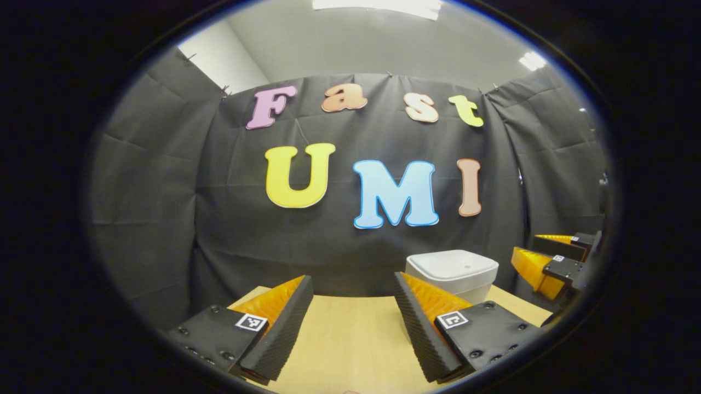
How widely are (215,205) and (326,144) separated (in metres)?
0.697

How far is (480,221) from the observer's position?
0.737 meters

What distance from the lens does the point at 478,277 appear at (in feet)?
0.947

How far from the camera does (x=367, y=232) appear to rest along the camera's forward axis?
75.3 centimetres

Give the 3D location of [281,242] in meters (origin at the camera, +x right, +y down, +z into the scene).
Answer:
(-0.304, 0.206, 0.748)

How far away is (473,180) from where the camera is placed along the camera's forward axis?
72.6cm

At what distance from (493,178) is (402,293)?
3.397ft

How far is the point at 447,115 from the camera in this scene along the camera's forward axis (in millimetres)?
758

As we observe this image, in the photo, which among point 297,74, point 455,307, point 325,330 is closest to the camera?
point 455,307

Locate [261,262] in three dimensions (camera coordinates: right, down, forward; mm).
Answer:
(-424, 335, 747)

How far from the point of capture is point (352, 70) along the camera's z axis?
113.1 centimetres

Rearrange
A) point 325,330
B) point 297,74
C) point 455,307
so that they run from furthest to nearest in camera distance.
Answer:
point 297,74, point 325,330, point 455,307

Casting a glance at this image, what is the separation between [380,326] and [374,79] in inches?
54.91

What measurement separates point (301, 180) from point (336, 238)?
335mm

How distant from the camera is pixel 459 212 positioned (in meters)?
0.725

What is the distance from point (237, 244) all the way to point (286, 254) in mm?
281

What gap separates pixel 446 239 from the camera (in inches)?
28.40

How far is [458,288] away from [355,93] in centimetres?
106.0

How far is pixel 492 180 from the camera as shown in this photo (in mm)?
745

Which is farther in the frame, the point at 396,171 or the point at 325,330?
the point at 396,171

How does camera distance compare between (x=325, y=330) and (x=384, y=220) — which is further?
(x=384, y=220)

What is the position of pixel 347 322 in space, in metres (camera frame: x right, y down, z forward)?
(0.000, 0.503, 0.510)
